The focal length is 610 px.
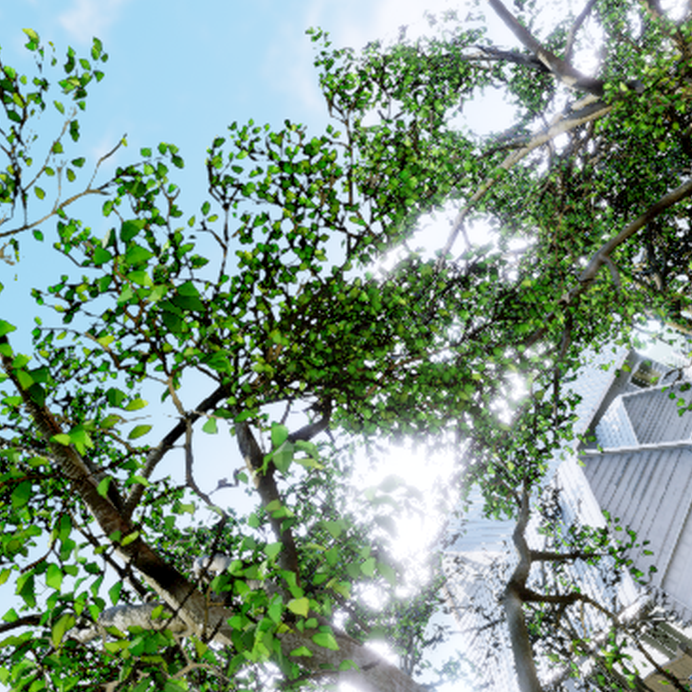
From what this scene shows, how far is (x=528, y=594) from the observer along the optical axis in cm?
852

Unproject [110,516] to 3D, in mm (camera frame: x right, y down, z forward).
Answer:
(-2610, 1825, 6610)

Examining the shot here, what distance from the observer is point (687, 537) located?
22.5 metres

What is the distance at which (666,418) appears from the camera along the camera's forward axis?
31.6 meters

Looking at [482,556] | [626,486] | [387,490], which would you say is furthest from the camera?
[482,556]

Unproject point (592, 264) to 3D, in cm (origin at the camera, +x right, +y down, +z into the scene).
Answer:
(428, -157, 1161)

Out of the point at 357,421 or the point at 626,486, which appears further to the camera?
the point at 626,486

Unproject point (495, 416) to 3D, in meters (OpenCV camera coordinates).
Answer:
(1.51, 0.68, 6.98)

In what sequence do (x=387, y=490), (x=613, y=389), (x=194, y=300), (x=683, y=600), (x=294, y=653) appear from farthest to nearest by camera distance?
1. (x=613, y=389)
2. (x=683, y=600)
3. (x=294, y=653)
4. (x=387, y=490)
5. (x=194, y=300)

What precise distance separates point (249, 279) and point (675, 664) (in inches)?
711

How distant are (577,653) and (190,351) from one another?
799 centimetres

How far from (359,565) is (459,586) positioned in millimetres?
34640

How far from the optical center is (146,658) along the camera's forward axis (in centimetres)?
347

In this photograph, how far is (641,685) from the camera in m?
20.6

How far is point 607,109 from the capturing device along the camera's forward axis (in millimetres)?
12682

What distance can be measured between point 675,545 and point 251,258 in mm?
20371

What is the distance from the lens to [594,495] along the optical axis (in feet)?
75.2

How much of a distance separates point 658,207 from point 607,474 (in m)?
13.9

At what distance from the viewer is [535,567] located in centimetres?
2725

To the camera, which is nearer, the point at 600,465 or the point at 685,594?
the point at 685,594

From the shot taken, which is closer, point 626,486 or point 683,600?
point 683,600

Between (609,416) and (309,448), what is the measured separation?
107ft

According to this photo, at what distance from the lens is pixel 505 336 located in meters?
23.7
